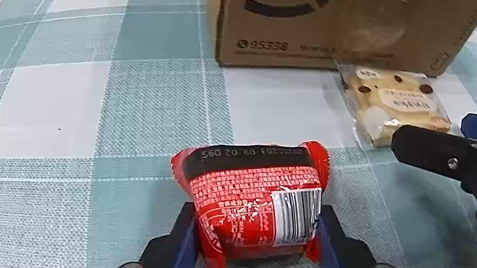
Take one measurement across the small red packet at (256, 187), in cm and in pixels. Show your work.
Real size ≈ 4.5 cm
Edge pixels: (246, 145), (273, 256)
Size in the image = √((273 − 246)² + (256 − 145)²) = 114 px
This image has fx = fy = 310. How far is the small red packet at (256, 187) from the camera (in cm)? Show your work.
Distance = focal length × real size / size in the image = 310 × 4.5 / 114 = 12.2 cm
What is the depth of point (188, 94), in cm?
18.1
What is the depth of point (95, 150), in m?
0.146
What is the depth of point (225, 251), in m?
0.107
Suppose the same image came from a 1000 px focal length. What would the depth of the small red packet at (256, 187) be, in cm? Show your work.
Distance = focal length × real size / size in the image = 1000 × 4.5 / 114 = 39.5 cm
